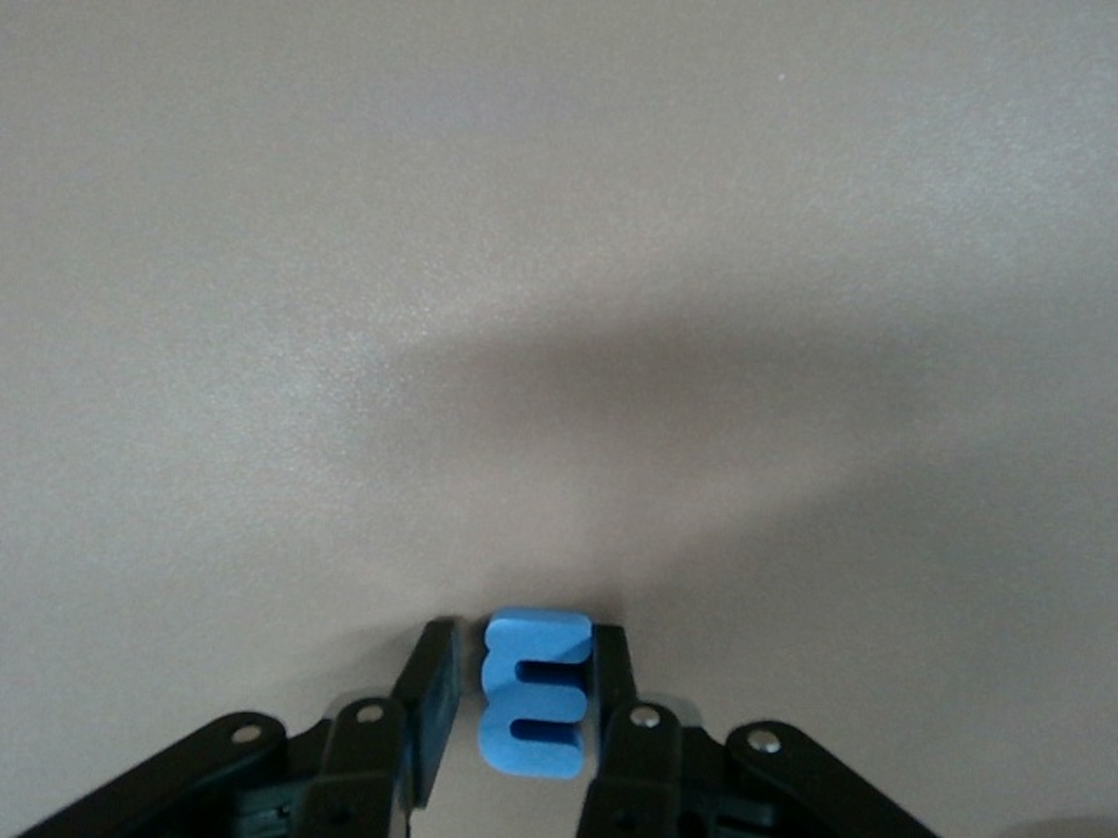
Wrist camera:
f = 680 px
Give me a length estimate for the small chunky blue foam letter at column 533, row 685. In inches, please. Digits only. 1.4
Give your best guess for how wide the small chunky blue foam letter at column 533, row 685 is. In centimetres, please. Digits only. 2.3
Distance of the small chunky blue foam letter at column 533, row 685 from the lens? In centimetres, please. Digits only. 14.9
